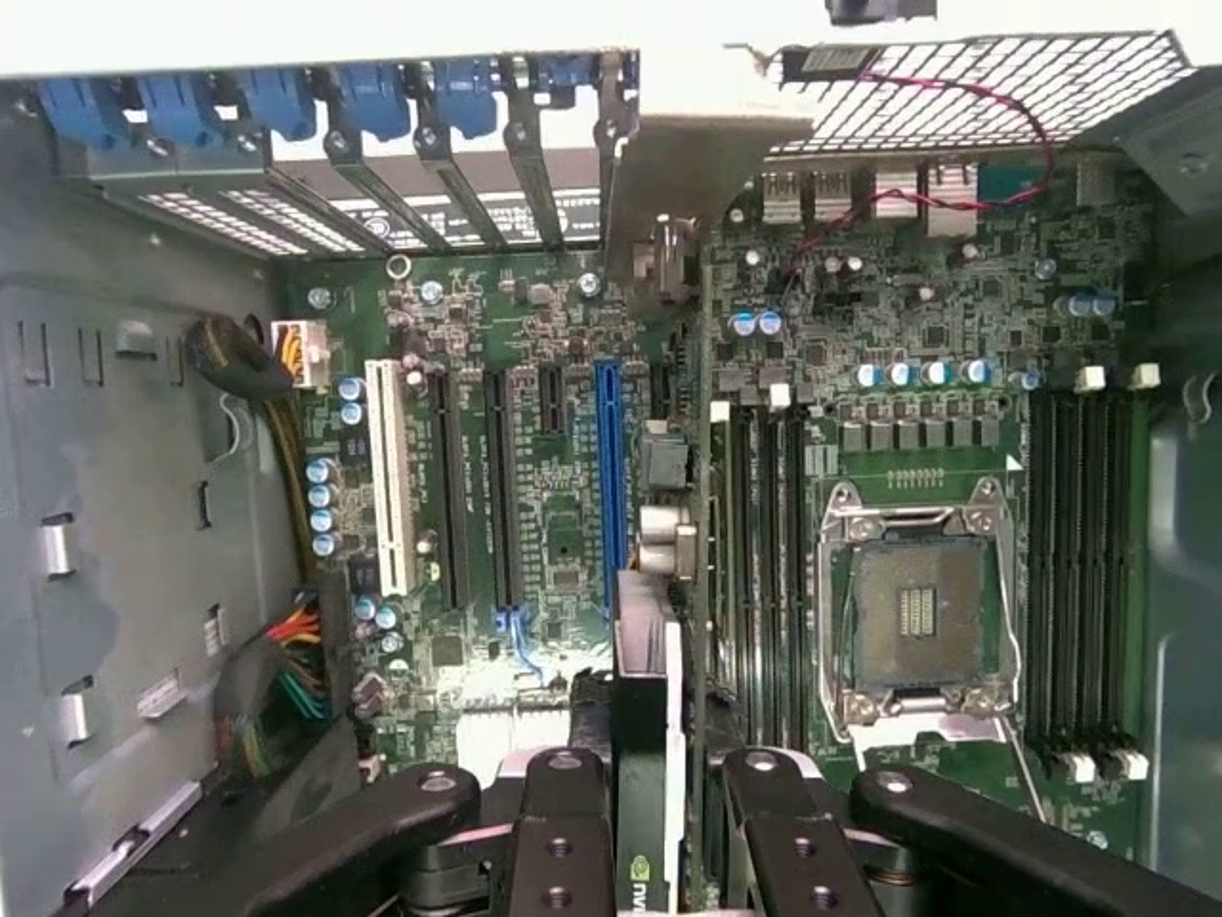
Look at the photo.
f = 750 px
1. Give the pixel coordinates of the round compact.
I don't see a round compact.
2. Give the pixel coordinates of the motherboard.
(917, 442)
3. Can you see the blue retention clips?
Yes
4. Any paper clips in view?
No
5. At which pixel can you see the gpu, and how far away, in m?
(652, 747), 0.122m
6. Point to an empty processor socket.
(913, 612)
